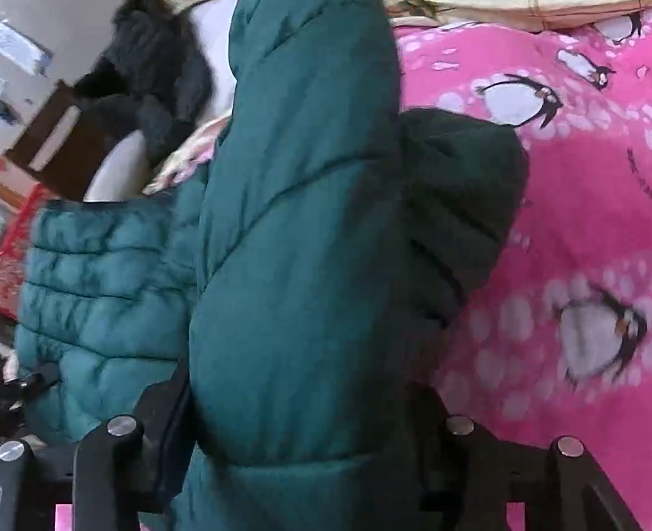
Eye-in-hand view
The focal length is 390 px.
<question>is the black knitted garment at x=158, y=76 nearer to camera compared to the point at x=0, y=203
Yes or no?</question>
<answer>yes</answer>
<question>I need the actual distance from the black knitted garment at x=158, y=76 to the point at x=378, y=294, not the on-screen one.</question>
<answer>83.5 centimetres</answer>
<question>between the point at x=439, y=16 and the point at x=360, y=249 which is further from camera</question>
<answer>the point at x=439, y=16</answer>
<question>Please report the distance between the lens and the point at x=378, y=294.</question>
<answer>7.0 centimetres</answer>
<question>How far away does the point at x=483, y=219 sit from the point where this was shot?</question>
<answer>11.8 centimetres</answer>
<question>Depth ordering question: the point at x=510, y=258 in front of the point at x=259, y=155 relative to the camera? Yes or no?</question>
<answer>no</answer>
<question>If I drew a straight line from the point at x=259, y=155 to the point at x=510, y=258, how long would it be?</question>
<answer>16.1 centimetres</answer>
